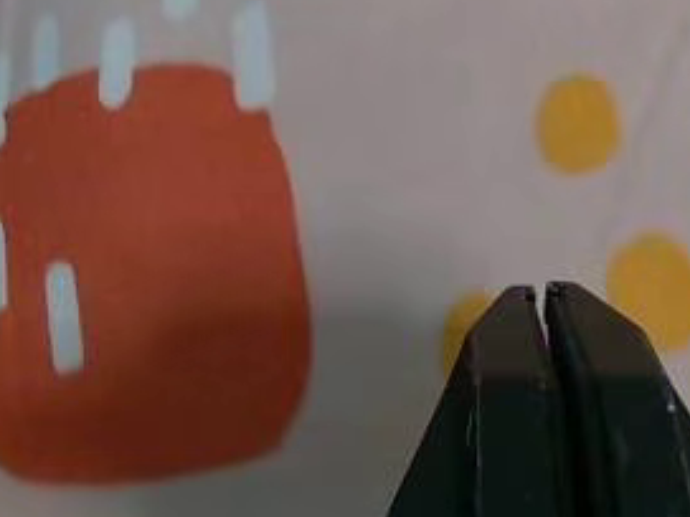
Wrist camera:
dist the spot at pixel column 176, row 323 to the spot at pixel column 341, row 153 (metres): 0.03
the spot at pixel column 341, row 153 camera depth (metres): 0.15
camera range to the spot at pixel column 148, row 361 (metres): 0.15
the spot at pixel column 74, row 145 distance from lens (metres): 0.16
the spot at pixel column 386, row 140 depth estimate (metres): 0.15
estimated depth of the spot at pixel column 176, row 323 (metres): 0.15
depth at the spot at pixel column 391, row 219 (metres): 0.14
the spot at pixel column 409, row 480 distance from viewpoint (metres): 0.08
